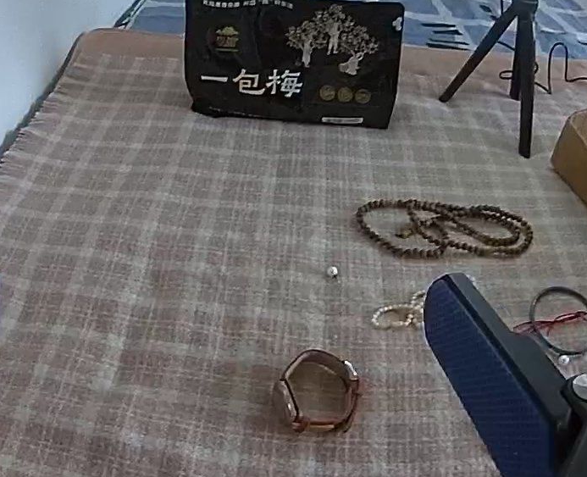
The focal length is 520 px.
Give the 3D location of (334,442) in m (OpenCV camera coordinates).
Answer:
(0.031, 0.138, 0.333)

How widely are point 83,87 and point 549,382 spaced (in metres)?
0.640

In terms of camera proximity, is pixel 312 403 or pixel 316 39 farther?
pixel 316 39

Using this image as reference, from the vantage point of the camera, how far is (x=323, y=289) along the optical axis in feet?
1.377

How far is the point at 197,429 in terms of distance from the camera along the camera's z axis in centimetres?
32.9

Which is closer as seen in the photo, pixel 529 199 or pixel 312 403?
pixel 312 403

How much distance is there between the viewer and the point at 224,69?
541mm

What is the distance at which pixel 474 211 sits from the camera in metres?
0.485

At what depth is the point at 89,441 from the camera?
310mm

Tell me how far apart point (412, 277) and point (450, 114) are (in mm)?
272

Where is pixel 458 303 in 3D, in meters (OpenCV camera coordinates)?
(0.035, 0.015, 0.108)

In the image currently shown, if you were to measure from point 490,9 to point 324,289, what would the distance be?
2.697 ft

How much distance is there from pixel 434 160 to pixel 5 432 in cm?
47.3

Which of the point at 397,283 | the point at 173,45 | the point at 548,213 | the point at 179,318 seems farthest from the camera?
the point at 173,45

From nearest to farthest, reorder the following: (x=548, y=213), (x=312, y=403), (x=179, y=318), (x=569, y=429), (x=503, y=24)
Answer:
(x=569, y=429)
(x=312, y=403)
(x=179, y=318)
(x=548, y=213)
(x=503, y=24)

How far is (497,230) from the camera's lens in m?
0.477

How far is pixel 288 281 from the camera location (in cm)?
42.2

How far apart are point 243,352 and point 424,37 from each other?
65.2 cm

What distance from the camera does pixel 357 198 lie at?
496mm

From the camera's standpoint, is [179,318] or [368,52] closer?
[179,318]

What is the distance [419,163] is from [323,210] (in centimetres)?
13.4

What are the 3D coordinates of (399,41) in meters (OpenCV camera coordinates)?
(0.117, -0.202, 0.518)

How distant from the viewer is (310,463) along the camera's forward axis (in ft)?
1.057
